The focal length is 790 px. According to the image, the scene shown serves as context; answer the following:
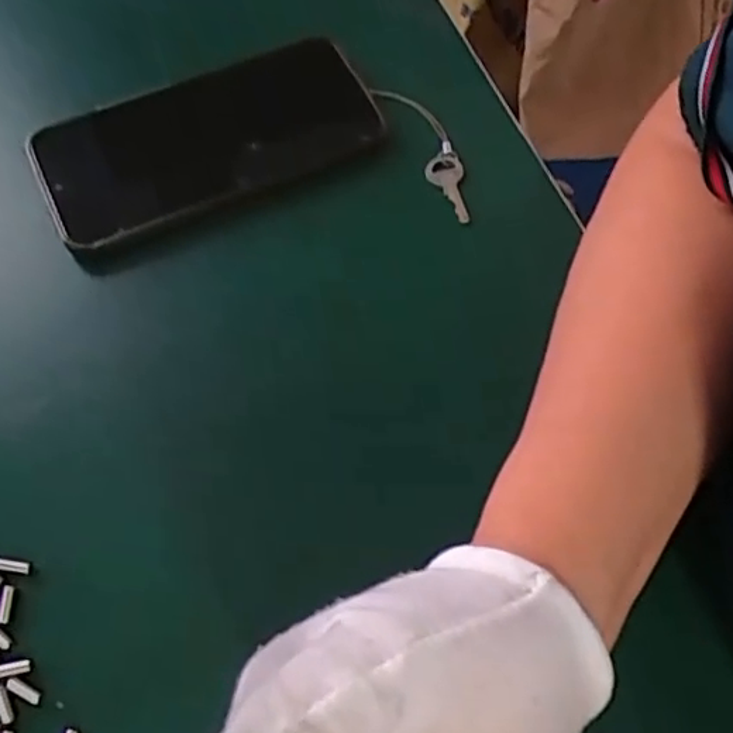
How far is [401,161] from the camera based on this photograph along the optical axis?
1.227 feet

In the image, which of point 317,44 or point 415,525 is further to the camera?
point 317,44

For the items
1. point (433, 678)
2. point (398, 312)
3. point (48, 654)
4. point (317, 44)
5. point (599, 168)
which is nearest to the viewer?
point (433, 678)

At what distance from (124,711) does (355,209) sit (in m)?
0.230

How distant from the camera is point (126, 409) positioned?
1.092 feet

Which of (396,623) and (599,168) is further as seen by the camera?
(599,168)

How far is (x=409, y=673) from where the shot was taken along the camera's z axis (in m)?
0.165

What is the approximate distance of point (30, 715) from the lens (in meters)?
0.273

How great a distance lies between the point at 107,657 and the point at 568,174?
2.962 ft

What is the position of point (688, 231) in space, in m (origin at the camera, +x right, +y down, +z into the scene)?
(0.113, -0.047, 0.276)

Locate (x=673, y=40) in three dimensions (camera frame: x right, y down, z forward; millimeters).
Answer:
(361, -384, 925)

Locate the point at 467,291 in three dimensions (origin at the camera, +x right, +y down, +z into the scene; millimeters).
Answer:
(46, -35, 360)

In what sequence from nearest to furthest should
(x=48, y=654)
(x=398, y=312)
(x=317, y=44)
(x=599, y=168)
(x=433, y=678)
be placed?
(x=433, y=678) → (x=48, y=654) → (x=398, y=312) → (x=317, y=44) → (x=599, y=168)

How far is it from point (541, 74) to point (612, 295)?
710mm

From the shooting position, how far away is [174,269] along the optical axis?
350 mm

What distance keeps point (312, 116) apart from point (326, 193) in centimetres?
3.9

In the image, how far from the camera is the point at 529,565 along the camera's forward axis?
0.200 m

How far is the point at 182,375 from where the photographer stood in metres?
0.333

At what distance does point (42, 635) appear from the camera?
0.286m

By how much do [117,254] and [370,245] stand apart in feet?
0.373

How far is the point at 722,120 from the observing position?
26.5cm

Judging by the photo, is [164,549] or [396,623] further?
[164,549]

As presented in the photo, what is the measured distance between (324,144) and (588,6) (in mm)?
577
